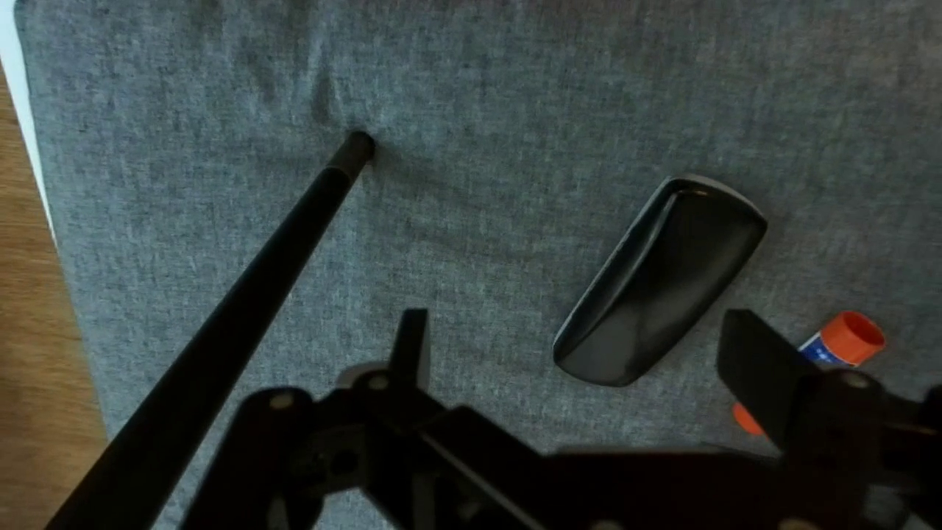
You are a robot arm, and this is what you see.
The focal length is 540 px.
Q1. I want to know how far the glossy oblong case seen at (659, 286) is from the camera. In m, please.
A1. approximately 0.309 m

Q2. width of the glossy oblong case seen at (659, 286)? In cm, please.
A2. approximately 6.5 cm

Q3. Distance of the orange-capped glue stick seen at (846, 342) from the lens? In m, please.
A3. approximately 0.303 m

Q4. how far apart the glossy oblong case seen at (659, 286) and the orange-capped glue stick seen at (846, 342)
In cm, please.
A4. approximately 10.8 cm

